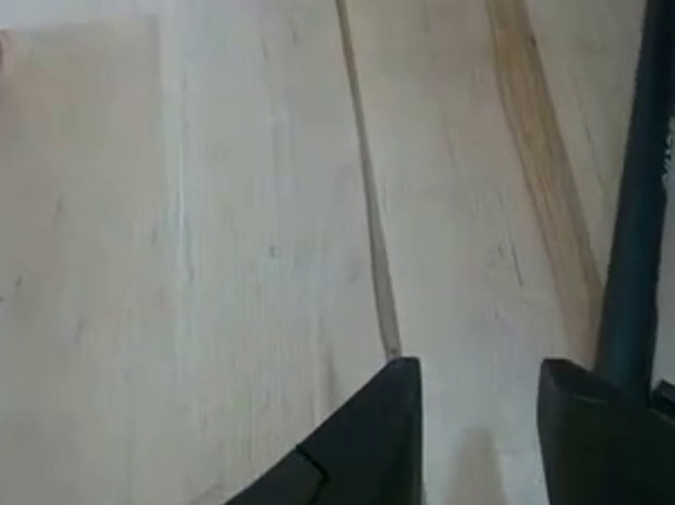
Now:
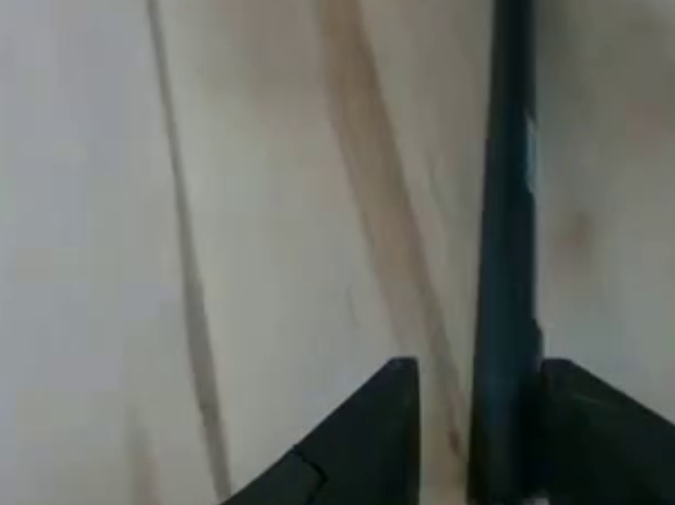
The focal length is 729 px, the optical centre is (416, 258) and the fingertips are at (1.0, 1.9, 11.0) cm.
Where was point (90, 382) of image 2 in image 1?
[290, 325]
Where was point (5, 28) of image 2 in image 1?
[214, 9]
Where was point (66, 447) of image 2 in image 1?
[270, 381]
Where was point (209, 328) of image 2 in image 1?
[391, 281]
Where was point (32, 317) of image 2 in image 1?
[241, 265]
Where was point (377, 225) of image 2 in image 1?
[541, 193]
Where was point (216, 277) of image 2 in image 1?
[396, 232]
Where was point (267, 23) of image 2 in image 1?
[439, 7]
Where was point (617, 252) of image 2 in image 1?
out of view
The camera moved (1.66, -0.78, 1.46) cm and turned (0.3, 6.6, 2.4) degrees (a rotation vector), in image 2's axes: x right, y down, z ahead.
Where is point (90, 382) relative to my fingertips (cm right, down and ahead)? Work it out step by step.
Match in image 1: (290, 325)
Lens distortion: small
With the camera's turn undone = (290, 325) rotated by (-0.3, -6.6, -2.4) degrees = (204, 338)
Disparity in x = 204 − 90 = 114 px
Pixels from centre = 204 − 416 = -212 px
Depth = (focal length × move right − pixels from centre × move ahead) / disparity = (729 × 1.66 − (-212) × 1.46) / 114 = (1210.14 − (-309.52)) / 114 = 1519.66 / 114 = 13.3 cm
Right of the camera = (x − centre x) × depth / focal length = (90 − 416) × 13.3 / 729 = -5.9 cm
Down from the camera = (y − centre y) × depth / focal length = (382 − 258) × 13.3 / 729 = 2.3 cm
Offset = (right, down, depth) − fingertips = (-5.9, 2.3, 13.3) − (1.0, 1.9, 11.0) = (-6.9, 0.4, 2.3) cm
Between the fingers? no
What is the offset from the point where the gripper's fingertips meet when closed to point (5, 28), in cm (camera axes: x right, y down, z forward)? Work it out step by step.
Match in image 1: (214, 9)
Lens distortion: small
With the camera's turn undone = (214, 9) rotated by (-0.3, -6.6, -2.4) degrees = (110, 14)
Disparity in x = 110 − 5 = 105 px
Pixels from centre = 110 − 416 = -306 px
Depth = (focal length × move right − pixels from centre × move ahead) / disparity = (729 × 1.66 − (-306) × 1.46) / 105 = (1210.14 − (-446.76)) / 105 = 1656.9 / 105 = 15.8 cm
Right of the camera = (x − centre x) × depth / focal length = (5 − 416) × 15.8 / 729 = -8.9 cm
Down from the camera = (y − centre y) × depth / focal length = (28 − 258) × 15.8 / 729 = -5.0 cm
Offset = (right, down, depth) − fingertips = (-8.9, -5.0, 15.8) − (1.0, 1.9, 11.0) = (-9.9, -6.9, 4.8) cm
Between the fingers? no
